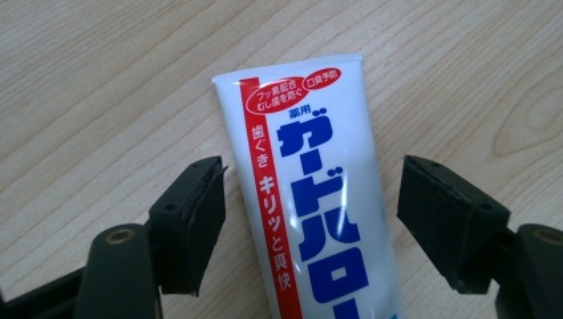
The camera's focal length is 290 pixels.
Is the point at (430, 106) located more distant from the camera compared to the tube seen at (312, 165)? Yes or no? Yes
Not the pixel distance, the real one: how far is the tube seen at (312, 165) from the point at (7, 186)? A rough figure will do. 0.13 m
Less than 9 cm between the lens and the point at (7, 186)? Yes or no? No
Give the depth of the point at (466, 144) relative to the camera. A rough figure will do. 0.12 m
